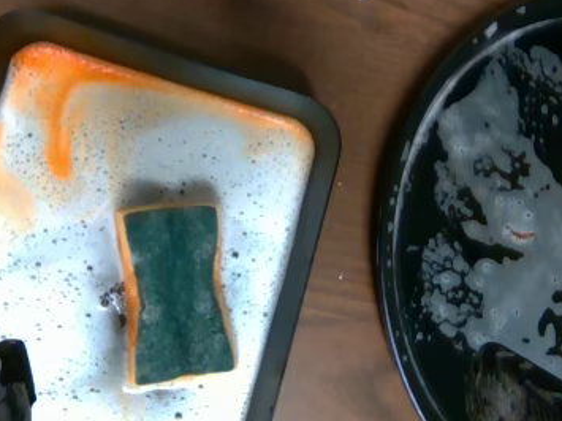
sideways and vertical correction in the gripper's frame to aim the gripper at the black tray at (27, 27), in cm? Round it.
Left 12 centimetres; up 3 centimetres
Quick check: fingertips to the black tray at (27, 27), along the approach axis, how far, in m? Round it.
0.21 metres
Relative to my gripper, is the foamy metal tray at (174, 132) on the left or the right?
Left
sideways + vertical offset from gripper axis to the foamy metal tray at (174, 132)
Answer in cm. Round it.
Left 4 centimetres; down 3 centimetres
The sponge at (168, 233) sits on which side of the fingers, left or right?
Left
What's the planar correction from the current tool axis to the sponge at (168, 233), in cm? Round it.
Left 4 centimetres; down 6 centimetres
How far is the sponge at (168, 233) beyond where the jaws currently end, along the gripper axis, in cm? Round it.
15 centimetres
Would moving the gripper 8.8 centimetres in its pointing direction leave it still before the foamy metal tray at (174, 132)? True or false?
True
